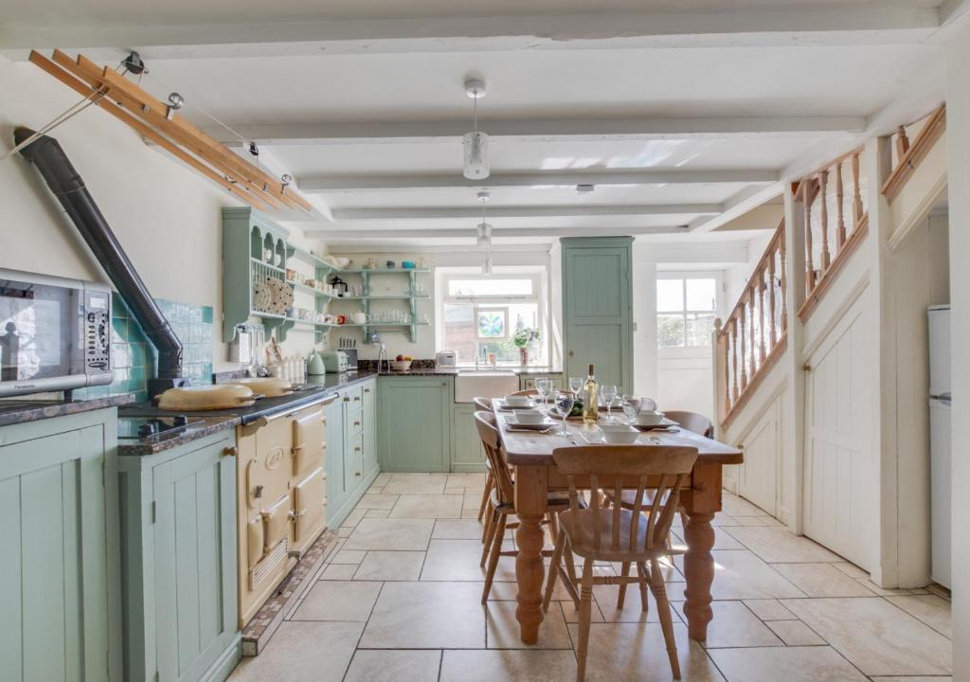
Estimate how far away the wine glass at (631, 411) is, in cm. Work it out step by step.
Endpoints: (630, 397), (630, 425)
Real span ≈ 14.7 cm
Span in pixels = 425 - 397 = 28 px
Focal length ≈ 460 px
Distance from the camera = focal length × real span / span in pixels = 460 × 14.7 / 28 = 241.5 cm
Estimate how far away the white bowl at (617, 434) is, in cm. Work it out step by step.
Endpoints: (601, 433), (639, 433)
Real span ≈ 16.7 cm
Span in pixels = 639 - 601 = 38 px
Distance from the camera = focal length × real span / span in pixels = 460 × 16.7 / 38 = 202.2 cm
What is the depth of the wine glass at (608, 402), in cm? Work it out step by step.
Endpoints: (609, 385), (608, 421)
Real span ≈ 20.6 cm
Span in pixels = √((609 - 608)² + (421 - 385)²) = 36 px
Distance from the camera = focal length × real span / span in pixels = 460 × 20.6 / 36 = 263.2 cm
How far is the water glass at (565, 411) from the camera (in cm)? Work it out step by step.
Endpoints: (565, 393), (562, 435)
Real span ≈ 24.6 cm
Span in pixels = √((565 - 562)² + (435 - 393)²) = 42 px
Distance from the camera = focal length × real span / span in pixels = 460 × 24.6 / 42 = 269.4 cm
